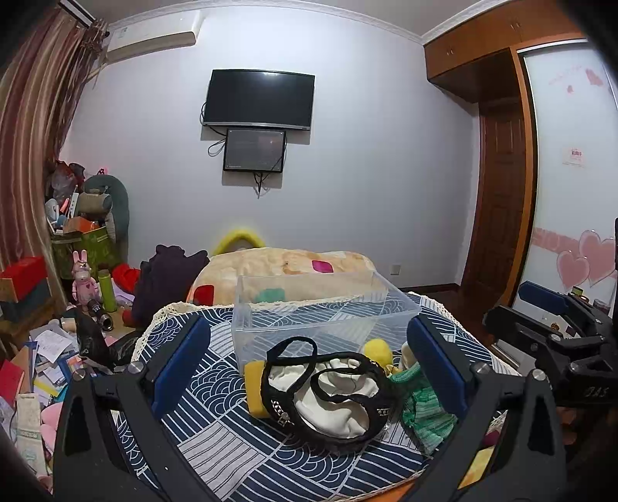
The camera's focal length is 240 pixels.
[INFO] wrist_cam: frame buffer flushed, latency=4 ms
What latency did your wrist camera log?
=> 4 ms
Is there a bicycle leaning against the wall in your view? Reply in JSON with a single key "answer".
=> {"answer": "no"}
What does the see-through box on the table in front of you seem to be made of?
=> Clear plastic
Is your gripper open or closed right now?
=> Open
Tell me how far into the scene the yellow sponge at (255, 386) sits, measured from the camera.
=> It's 0.21 meters away.
